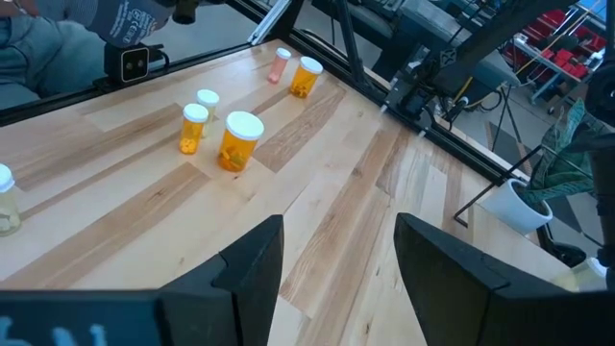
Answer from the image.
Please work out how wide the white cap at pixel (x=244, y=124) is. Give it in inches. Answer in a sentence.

That'd be about 1.7 inches.

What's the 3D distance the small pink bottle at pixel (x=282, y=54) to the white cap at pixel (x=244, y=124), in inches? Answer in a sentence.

The distance is about 10.5 inches.

